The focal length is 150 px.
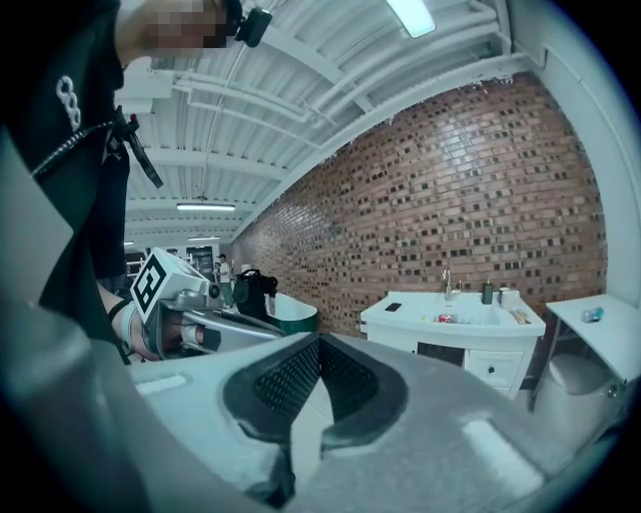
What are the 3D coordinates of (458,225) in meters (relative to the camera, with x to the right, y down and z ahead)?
(0.988, -0.239, 0.860)

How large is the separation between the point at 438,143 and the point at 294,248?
215.6 cm

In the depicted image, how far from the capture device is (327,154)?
1.719m

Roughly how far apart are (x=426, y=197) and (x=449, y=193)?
7.07 inches

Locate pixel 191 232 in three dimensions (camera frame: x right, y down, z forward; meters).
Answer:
(-4.315, -0.875, 4.146)

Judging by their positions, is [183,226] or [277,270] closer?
[277,270]

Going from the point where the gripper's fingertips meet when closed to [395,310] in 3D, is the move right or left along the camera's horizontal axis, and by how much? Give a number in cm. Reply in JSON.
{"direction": "right", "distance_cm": 52.7}

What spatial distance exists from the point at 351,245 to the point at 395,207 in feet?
1.923

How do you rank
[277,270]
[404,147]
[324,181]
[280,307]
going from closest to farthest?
[404,147], [324,181], [280,307], [277,270]

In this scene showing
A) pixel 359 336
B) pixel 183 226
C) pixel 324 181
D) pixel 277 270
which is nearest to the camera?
pixel 359 336

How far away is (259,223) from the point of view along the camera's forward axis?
336.5 centimetres

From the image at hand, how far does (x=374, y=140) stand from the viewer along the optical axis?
125.5 centimetres

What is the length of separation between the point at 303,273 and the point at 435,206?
70.91 inches

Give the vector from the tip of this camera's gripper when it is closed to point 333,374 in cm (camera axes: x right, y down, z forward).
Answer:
(1.5, 2.6, -1.7)

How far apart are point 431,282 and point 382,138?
139.0 cm

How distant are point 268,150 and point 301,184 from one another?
0.753 meters

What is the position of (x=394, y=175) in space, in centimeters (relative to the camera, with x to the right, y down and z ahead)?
(65.0, -73.9, 117.2)

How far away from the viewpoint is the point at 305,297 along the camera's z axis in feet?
7.381

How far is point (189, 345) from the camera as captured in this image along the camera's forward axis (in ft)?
0.363

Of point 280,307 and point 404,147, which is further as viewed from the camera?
point 280,307

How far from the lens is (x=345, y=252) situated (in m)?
1.654

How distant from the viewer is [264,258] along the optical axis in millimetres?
3264

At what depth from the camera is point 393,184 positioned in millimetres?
1190

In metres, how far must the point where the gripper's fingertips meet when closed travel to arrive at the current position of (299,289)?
2.299

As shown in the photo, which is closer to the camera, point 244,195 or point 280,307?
point 280,307

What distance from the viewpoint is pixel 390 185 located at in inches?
47.67

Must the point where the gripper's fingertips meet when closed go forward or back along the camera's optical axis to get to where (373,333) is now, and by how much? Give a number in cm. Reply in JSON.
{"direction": "forward", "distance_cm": 82.7}
